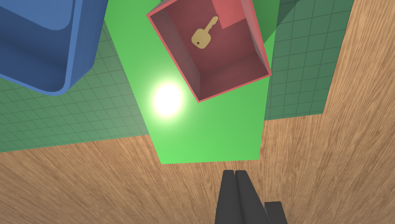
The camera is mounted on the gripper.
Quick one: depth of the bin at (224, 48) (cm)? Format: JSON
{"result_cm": 29}
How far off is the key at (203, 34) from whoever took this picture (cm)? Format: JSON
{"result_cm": 28}
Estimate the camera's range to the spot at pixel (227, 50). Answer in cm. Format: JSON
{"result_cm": 29}
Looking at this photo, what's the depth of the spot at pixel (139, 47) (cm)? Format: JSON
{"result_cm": 30}
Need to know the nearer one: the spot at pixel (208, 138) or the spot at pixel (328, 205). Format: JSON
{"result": "spot at pixel (208, 138)"}
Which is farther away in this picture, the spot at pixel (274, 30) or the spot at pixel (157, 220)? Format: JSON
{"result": "spot at pixel (157, 220)"}
